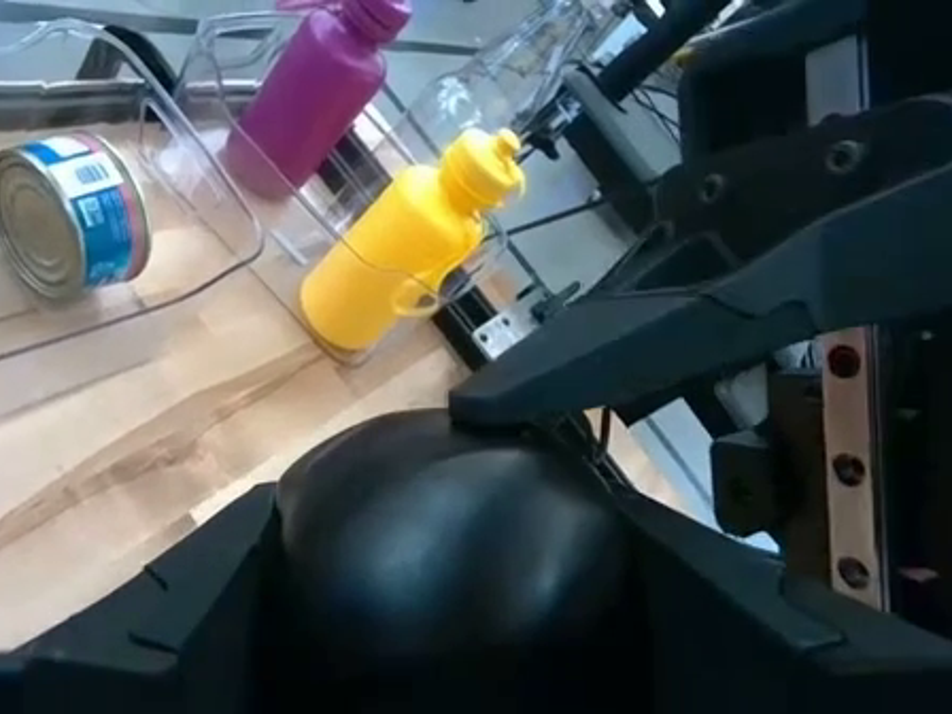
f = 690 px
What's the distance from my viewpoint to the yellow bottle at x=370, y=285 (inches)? 18.9 inches from the camera.
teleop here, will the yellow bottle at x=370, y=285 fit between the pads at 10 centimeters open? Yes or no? Yes.
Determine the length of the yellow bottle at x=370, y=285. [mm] It comes to about 196 millimeters.
